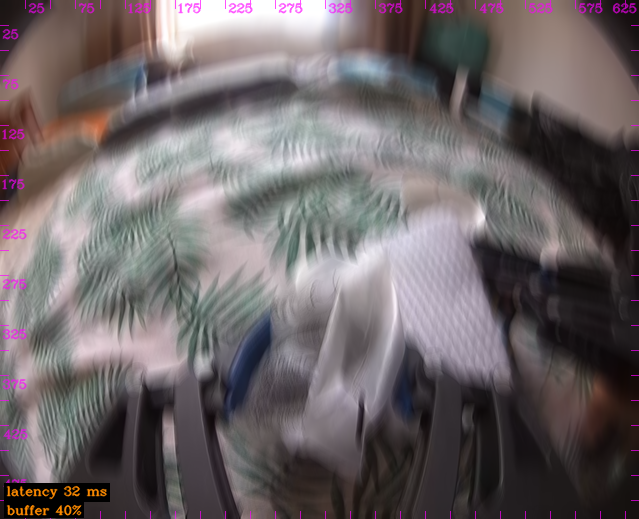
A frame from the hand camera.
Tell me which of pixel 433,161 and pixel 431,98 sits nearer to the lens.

Pixel 433,161.

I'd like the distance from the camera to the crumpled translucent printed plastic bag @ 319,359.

Around 76 millimeters.

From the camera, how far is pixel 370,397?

Around 69 millimeters.

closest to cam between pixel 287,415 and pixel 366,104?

Pixel 287,415.

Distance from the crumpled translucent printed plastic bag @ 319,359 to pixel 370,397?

Around 21 millimeters.

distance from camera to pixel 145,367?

Around 119 millimeters.

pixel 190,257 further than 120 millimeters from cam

Yes.

